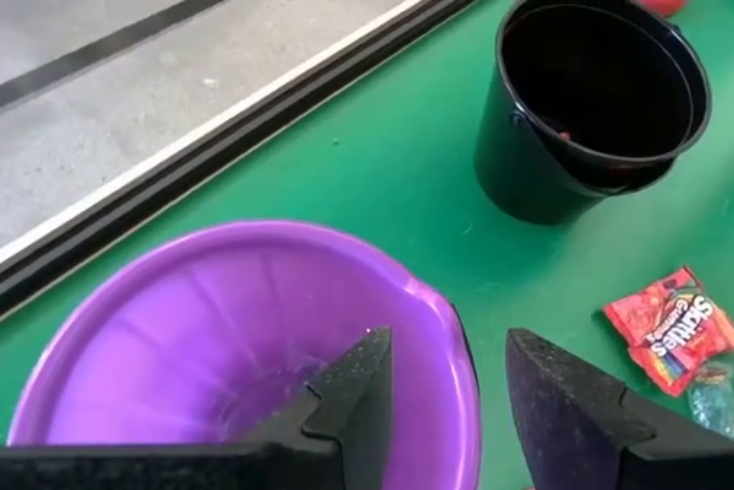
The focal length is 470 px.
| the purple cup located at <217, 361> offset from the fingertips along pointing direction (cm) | 13.9 |
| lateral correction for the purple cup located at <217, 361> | left |
